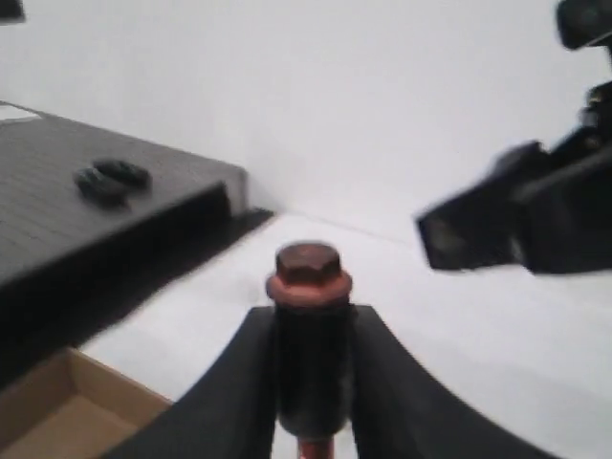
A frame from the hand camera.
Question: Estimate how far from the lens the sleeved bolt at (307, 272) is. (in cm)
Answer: Its depth is about 9.9 cm.

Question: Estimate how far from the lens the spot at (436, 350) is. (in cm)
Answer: Its depth is about 52.1 cm.

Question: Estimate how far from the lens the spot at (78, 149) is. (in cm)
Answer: Its depth is about 86.6 cm.

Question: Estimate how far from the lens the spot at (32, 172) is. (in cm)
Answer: Its depth is about 77.2 cm.

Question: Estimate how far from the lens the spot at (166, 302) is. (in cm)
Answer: Its depth is about 58.4 cm.

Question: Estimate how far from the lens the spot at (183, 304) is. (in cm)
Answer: Its depth is about 58.3 cm.

